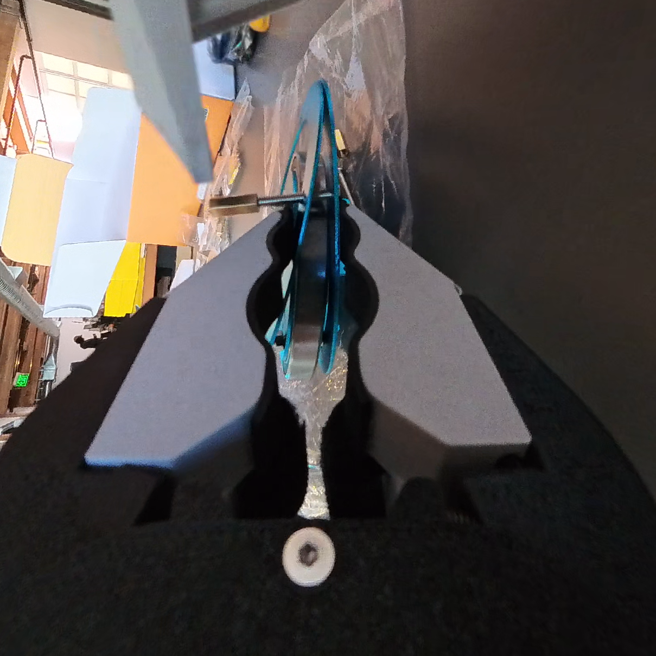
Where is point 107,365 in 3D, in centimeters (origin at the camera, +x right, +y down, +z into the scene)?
(-4.0, 0.6, 8.0)

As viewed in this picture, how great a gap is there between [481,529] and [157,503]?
0.139 ft

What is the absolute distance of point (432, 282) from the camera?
0.100m

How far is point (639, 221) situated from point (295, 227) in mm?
86

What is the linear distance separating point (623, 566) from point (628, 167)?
81mm

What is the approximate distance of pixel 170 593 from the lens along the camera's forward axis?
52mm

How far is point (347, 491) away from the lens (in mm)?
189

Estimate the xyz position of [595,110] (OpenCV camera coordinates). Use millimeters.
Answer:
(66, -54, 101)

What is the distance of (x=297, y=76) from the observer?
0.876ft

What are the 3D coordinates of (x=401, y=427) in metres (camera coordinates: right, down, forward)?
(0.011, 0.015, 0.072)

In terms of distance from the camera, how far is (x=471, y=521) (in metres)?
0.067

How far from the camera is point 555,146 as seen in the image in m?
0.110

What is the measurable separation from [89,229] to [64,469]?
3.232ft

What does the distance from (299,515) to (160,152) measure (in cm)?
40.4

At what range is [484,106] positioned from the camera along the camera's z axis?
0.428ft

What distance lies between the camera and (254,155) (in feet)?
1.155

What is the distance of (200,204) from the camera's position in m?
0.553
